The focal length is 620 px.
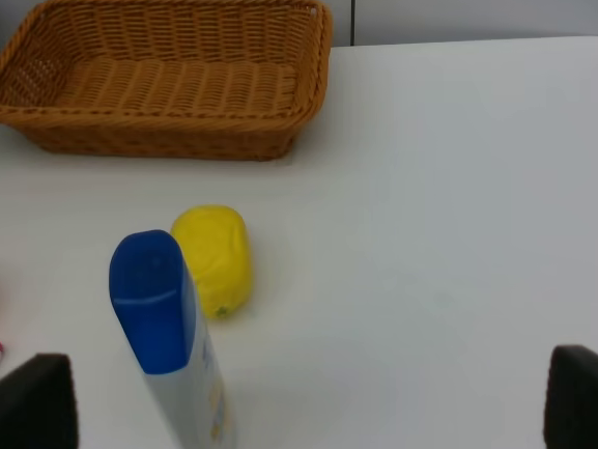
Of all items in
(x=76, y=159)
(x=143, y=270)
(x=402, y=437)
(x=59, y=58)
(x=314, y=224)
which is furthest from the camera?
(x=59, y=58)

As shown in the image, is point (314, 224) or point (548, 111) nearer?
point (314, 224)

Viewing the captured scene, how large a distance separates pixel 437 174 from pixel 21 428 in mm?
473

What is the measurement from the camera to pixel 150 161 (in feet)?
1.846

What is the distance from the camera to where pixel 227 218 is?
43.8 cm

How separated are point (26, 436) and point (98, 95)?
578 mm

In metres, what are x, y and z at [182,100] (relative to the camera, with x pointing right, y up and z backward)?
(-0.115, 0.123, -0.618)

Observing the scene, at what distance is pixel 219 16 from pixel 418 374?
0.406 metres

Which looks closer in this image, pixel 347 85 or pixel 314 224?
pixel 314 224

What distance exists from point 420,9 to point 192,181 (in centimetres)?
32.7

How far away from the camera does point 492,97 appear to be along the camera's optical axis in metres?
0.602

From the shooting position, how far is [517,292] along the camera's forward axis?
1.470 feet

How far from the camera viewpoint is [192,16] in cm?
62.6

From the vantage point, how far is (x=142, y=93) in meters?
0.628

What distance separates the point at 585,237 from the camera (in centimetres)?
48.0

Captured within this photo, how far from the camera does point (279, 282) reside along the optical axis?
1.524 feet

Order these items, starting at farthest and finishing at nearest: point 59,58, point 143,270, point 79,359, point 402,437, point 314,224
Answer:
point 59,58, point 314,224, point 79,359, point 402,437, point 143,270

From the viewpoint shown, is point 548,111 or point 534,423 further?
point 548,111

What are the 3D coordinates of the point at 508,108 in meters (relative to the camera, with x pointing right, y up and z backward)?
(0.196, 0.109, -0.591)

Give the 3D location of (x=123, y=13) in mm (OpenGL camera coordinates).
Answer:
(-176, 211, -629)

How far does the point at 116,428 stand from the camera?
39.3 centimetres

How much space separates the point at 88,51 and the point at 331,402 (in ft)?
1.523

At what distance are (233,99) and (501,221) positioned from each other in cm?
28.0
